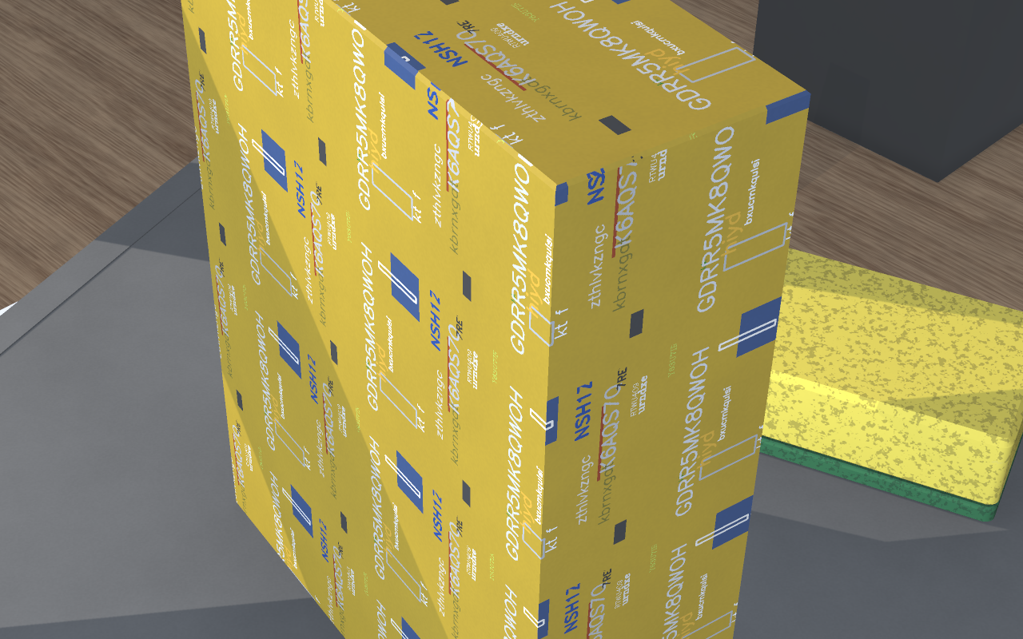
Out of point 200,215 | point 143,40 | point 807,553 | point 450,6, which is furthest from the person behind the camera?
point 143,40

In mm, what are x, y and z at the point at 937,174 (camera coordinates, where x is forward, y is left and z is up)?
(2843, -677, 231)

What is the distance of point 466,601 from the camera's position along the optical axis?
0.402m

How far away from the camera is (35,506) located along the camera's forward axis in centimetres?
52.2

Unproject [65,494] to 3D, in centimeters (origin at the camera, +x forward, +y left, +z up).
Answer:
(52.6, 13.1, -5.2)

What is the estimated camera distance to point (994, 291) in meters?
2.637

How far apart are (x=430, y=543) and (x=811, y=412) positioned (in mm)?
161

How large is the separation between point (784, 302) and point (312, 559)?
16.9 centimetres

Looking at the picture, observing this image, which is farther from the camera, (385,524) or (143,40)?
(143,40)

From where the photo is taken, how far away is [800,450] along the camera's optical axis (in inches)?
21.17

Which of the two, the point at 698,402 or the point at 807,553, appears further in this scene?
the point at 807,553

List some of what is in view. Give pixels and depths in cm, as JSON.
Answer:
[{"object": "sponge", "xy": [896, 385], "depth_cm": 52.1}]

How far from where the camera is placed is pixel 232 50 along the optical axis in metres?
0.404

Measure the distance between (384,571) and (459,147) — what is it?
0.483ft

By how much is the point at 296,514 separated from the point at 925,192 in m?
2.470

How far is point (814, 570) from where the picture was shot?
1.664 ft

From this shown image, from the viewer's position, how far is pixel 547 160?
0.311 m

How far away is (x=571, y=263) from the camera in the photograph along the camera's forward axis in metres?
0.318
